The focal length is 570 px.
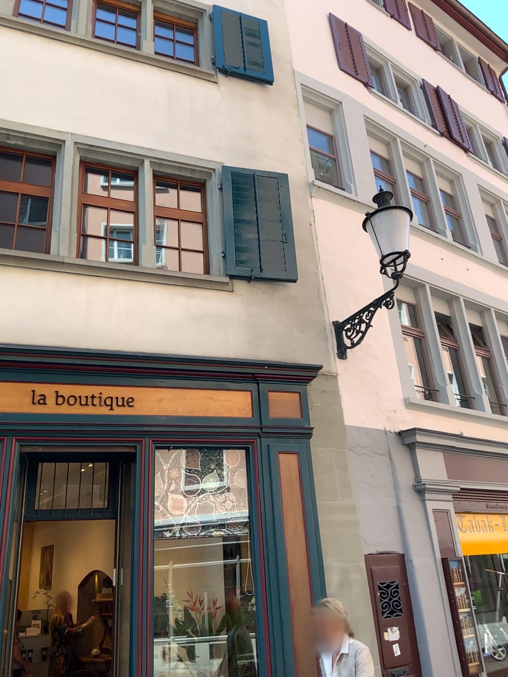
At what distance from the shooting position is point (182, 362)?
4918 millimetres

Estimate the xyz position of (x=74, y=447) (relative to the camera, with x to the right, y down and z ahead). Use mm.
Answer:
(-1433, 874, 4484)

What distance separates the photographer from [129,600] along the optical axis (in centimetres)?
422

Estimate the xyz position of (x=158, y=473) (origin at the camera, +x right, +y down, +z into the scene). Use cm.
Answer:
(-79, 113, 466)

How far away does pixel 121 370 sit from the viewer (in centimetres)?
475

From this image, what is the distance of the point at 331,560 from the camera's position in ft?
16.1

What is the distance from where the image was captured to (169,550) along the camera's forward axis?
462cm

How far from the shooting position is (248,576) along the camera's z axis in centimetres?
469

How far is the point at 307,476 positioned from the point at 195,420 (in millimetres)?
1095

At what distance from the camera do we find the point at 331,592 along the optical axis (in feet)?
15.8

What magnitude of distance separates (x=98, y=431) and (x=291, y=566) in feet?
6.30

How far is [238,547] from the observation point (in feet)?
15.7

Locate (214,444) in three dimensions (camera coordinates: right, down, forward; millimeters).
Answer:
(-352, 931, 4898)

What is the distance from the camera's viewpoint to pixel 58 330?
15.5ft
